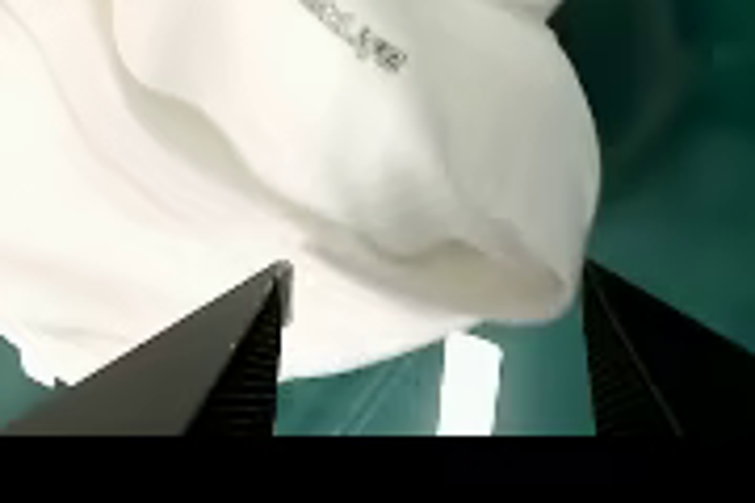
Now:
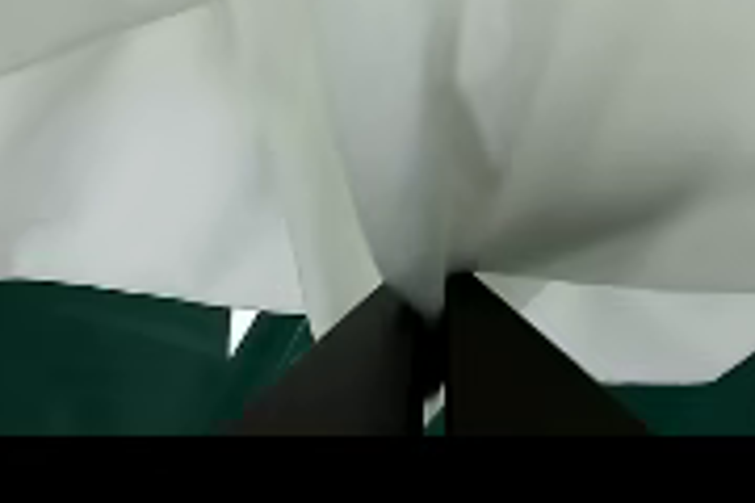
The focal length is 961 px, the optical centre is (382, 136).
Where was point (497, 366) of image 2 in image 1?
on the gripper
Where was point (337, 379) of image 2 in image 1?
on the gripper
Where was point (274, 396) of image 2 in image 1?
on the gripper
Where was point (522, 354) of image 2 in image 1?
on the gripper
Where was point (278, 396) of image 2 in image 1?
on the gripper
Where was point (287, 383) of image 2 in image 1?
on the gripper
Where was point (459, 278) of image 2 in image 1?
on the gripper
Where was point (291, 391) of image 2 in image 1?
on the gripper
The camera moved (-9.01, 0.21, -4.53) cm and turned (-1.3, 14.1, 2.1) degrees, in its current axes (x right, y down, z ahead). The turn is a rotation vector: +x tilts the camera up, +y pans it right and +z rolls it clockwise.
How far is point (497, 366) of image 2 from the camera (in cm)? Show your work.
Same point in image 1: it moves with the camera, so can't triangulate
Depth by eye ≈ 12.1 cm
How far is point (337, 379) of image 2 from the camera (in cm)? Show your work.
Same point in image 1: it moves with the camera, so can't triangulate
Depth by eye ≈ 11.7 cm
